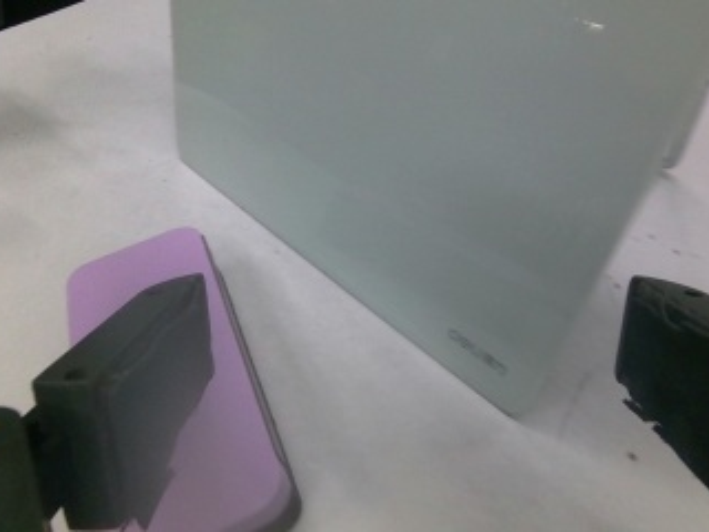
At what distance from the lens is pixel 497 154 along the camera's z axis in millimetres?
124

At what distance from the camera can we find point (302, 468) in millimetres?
149

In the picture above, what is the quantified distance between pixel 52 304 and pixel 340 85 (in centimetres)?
15.3

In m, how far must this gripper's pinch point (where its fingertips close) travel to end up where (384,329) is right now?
0.067

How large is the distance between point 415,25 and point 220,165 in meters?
0.130

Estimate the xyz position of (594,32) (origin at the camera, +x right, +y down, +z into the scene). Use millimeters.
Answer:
(51, -49, 99)

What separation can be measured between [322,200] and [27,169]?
195mm

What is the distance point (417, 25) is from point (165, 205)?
0.158 m

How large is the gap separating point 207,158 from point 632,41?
0.193 meters

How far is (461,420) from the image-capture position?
0.499 ft

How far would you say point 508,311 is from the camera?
0.454 feet

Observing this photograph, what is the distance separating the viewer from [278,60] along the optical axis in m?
0.177

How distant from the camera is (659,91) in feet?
0.309

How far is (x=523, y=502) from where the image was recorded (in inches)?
5.30

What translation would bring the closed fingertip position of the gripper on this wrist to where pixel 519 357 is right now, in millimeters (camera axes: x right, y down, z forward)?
(36, 21, 28)

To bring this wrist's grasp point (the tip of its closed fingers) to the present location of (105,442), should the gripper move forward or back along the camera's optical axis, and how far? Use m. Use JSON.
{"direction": "back", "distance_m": 0.049}

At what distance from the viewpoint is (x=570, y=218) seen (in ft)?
0.381

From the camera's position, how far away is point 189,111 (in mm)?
236

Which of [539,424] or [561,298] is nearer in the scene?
[561,298]

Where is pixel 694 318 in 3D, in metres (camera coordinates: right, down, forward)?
(0.054, 0.008, 0.075)

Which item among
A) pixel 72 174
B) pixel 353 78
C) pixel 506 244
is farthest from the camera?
pixel 72 174

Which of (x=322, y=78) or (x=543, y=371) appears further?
(x=322, y=78)

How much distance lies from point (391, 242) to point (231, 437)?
0.079 m

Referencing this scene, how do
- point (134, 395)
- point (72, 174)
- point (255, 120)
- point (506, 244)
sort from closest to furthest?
point (134, 395), point (506, 244), point (255, 120), point (72, 174)

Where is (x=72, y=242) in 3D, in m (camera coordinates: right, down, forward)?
(-0.133, -0.011, 0.230)

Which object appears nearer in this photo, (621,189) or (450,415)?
(621,189)

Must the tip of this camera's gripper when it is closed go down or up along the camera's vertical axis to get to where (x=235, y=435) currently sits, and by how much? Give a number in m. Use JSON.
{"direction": "down", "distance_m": 0.039}
